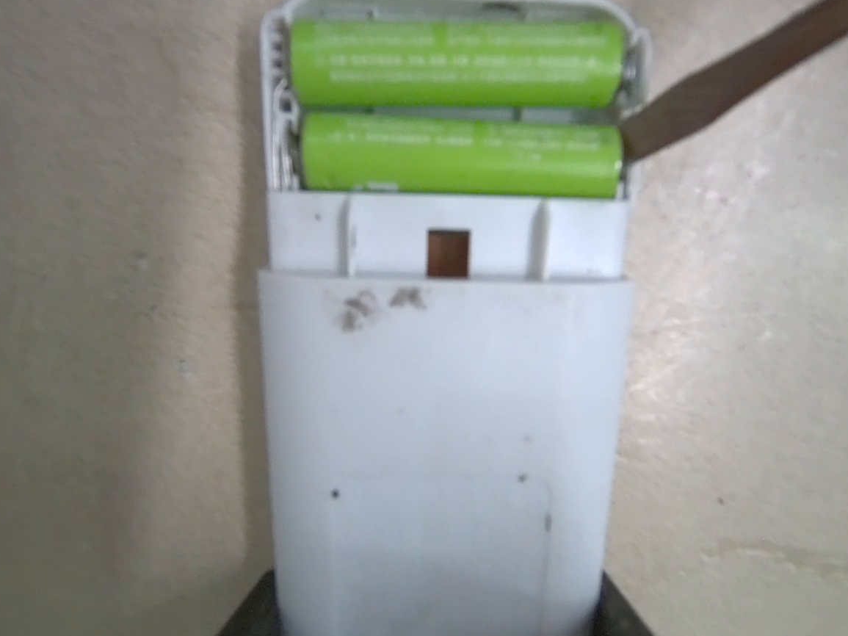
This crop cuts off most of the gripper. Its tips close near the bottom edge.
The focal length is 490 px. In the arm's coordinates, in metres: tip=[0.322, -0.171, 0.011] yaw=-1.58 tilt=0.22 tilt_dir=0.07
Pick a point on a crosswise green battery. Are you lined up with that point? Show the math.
Crosswise green battery: pixel (358, 62)
Where the gripper would land: (427, 600)
Offset right in the image ≈ -0.009 m
Offset up in the image ≈ 0.086 m
Image right, in the arm's axes = (cos(yaw), sin(yaw)) = (cos(-1.58), sin(-1.58)) = (-0.009, -1.000)
Image up, in the arm's axes = (-sin(yaw), cos(yaw)) = (1.000, -0.009)
Move = offset right * image right + offset up * image up = -0.009 * (-0.009, -1.000) + 0.086 * (1.000, -0.009) = (0.086, 0.008) m
New position = tip + move = (0.322, -0.171) + (0.086, 0.008) = (0.408, -0.163) m
Length of the move = sqrt(0.086^2 + 0.008^2) = 0.086 m
Lined up (within 0.02 m)? 0.086 >= 0.02, so no
